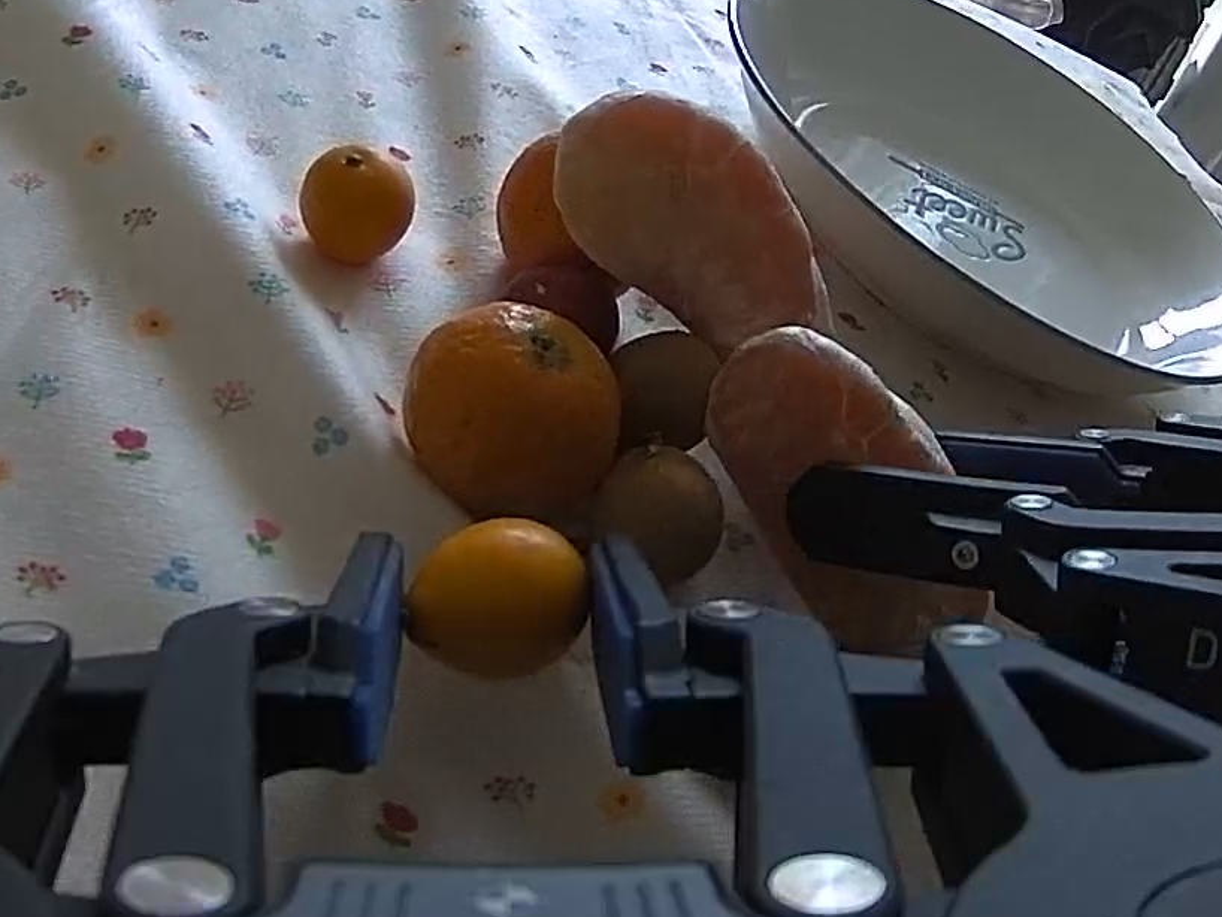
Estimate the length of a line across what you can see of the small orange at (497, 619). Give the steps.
Physical size ≈ 2.0 cm
Opposite edges: (497, 518), (497, 680)
Apparent size = 680 − 518 = 162 px
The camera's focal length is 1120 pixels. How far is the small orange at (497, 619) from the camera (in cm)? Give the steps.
Depth = focal length × physical size / apparent size = 1120 × 2.0 / 162 = 13.8 cm
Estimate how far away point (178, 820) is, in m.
0.066
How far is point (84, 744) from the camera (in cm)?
8.9
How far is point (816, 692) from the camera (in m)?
0.084
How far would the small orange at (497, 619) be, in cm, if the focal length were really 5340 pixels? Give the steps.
Depth = focal length × physical size / apparent size = 5340 × 2.0 / 162 = 65.9 cm
